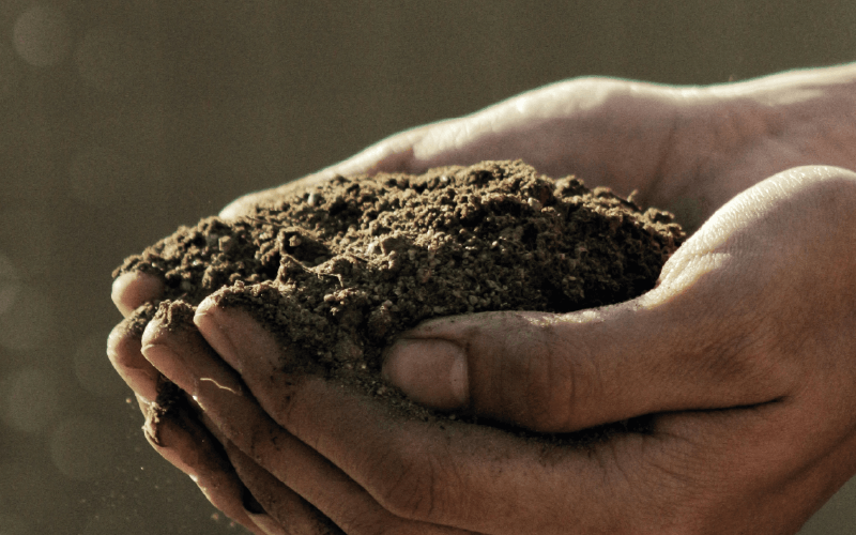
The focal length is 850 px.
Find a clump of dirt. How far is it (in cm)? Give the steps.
Position in the image: (413, 256)
Opposite edges: (113, 273), (683, 234)
Apparent size = √((683 - 113)² + (273 - 234)²) = 571 px
Actual size ≈ 13.0 cm
Depth = focal length · actual size / apparent size = 850 · 13.0 / 571 = 19.4 cm
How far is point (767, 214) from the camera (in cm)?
19.0
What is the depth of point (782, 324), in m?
0.181
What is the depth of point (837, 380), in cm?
19.1
